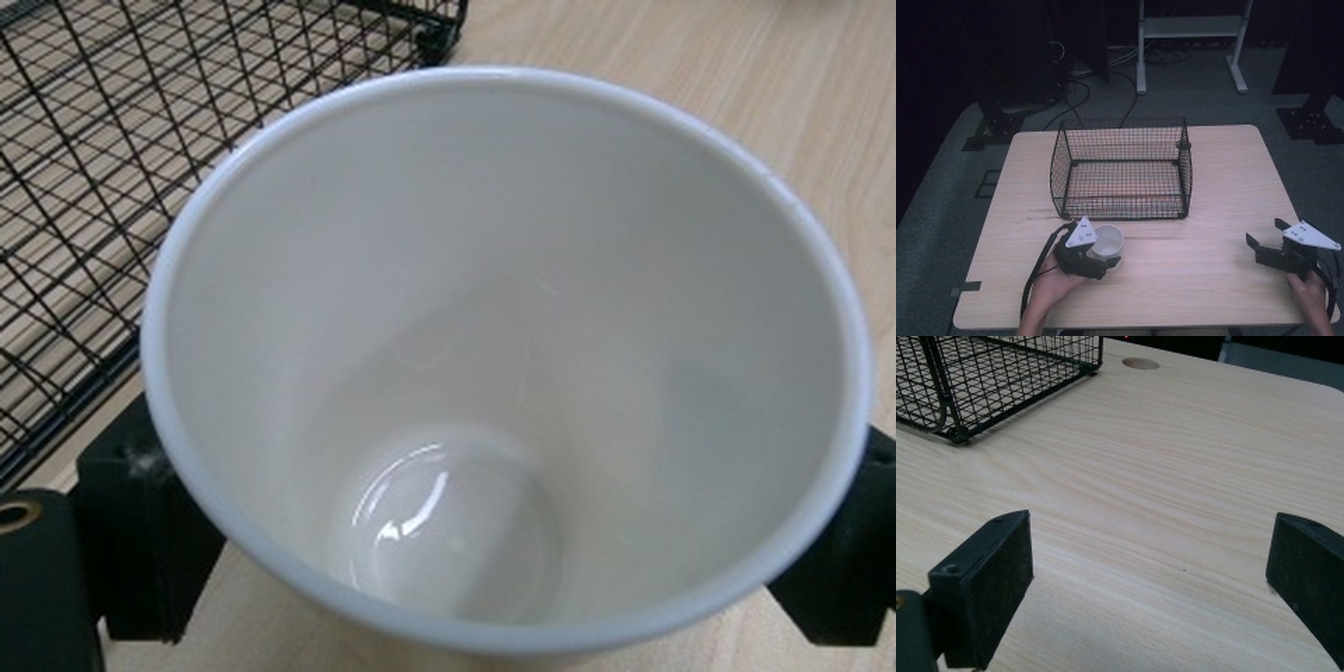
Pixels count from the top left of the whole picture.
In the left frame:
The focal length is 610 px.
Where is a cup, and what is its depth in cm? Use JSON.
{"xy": [505, 365], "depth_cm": 11.2}
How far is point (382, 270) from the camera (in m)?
0.09
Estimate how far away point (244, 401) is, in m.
0.07
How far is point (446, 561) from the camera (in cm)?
12.3
